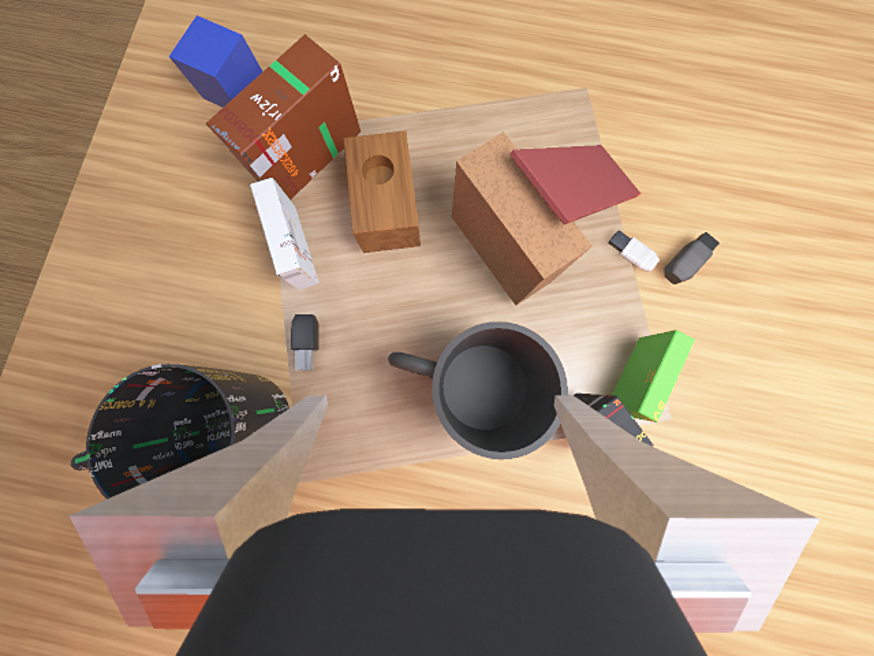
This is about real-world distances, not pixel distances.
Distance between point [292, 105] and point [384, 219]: 8.9cm
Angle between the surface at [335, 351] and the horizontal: 0°
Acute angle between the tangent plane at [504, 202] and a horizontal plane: 0°
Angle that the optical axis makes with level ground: 81°
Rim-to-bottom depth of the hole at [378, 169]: 1.3cm
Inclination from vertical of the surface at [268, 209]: 90°
